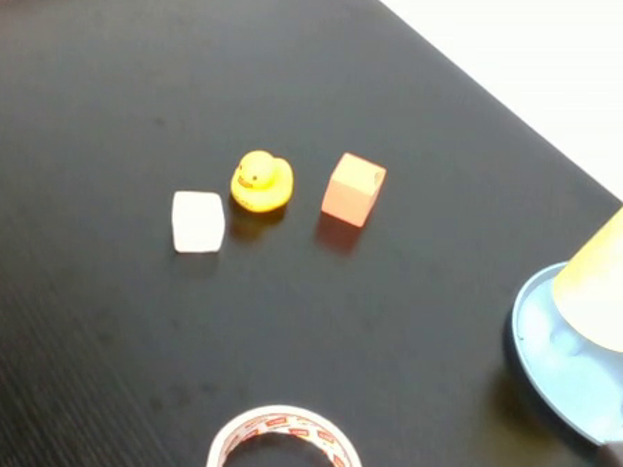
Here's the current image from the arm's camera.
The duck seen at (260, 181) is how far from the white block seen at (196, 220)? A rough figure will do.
0.06 metres

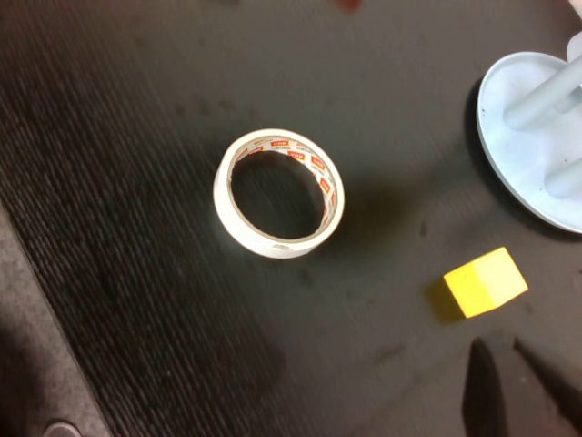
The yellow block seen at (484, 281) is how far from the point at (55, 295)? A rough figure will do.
0.27 metres

